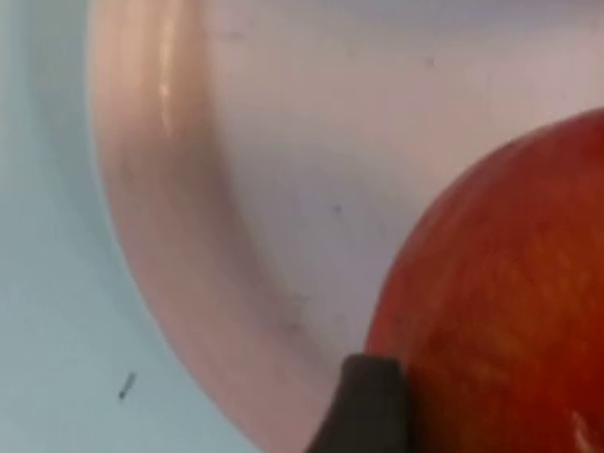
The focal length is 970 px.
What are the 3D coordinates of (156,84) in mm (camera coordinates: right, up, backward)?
(-29, 29, -197)

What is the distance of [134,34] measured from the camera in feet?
0.629

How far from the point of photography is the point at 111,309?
8.43 inches

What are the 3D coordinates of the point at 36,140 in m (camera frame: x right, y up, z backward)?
(-0.057, 0.019, -0.212)

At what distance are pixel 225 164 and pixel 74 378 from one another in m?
0.059

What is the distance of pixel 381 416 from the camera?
94 mm

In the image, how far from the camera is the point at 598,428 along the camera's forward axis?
96 mm

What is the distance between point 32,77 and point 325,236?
7.1 centimetres

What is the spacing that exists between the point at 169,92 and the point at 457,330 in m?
0.112

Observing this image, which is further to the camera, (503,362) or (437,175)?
(437,175)

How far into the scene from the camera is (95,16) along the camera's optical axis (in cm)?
18.5

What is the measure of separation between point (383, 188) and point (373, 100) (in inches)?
0.73

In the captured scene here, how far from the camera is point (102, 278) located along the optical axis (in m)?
0.214

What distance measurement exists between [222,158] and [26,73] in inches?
1.83

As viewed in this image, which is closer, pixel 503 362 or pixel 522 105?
pixel 503 362

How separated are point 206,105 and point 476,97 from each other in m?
0.056

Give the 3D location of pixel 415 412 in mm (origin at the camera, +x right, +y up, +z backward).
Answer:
(12, -20, -105)

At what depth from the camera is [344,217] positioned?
8.02 inches

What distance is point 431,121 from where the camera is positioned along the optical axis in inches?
7.85

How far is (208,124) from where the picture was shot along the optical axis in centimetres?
20.3
